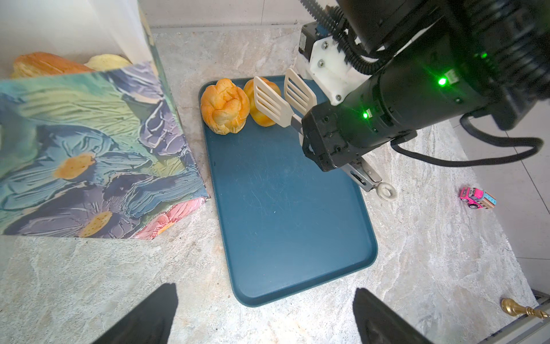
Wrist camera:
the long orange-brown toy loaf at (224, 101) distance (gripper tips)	304 mm
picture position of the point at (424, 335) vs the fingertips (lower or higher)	lower
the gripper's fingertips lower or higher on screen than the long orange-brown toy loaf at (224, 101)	lower
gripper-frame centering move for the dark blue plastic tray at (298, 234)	62 mm to the right, then 142 mm down
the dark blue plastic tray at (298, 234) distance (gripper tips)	256 mm
